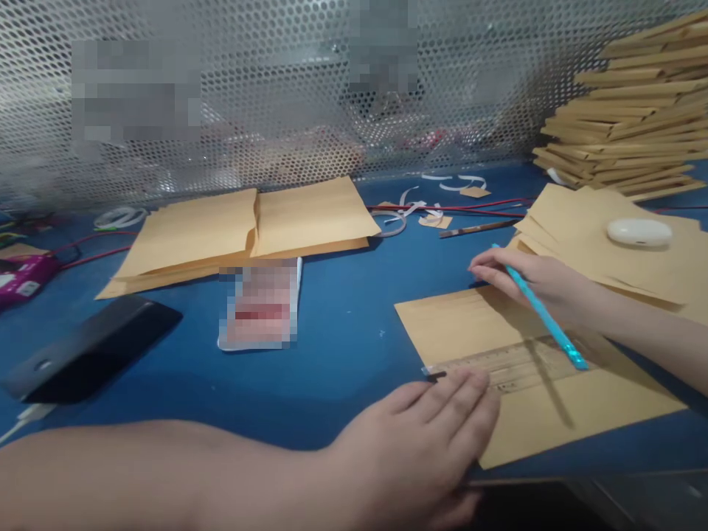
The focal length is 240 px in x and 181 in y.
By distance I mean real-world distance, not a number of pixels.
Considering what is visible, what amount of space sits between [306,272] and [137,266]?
0.27 meters

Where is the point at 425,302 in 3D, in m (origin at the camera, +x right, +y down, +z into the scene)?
(0.082, 0.057, 0.274)

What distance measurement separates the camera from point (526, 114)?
1.677ft

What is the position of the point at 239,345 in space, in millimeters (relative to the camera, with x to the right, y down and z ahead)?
(-127, 118, 273)

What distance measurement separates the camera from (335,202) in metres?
0.46

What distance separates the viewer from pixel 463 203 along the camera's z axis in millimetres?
422

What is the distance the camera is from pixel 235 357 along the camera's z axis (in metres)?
0.27

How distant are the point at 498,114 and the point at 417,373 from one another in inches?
27.56

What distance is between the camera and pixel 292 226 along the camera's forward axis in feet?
1.39

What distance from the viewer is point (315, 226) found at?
1.356 ft

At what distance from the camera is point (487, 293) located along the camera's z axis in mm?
272

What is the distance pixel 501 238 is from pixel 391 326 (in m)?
0.24

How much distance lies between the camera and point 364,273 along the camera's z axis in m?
0.33

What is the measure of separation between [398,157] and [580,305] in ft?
1.71

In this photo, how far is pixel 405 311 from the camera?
27.0cm

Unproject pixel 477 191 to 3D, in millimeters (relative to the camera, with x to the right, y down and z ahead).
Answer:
(238, -189, 445)

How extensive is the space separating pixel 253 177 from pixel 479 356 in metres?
0.62

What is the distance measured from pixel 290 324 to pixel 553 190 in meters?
0.46
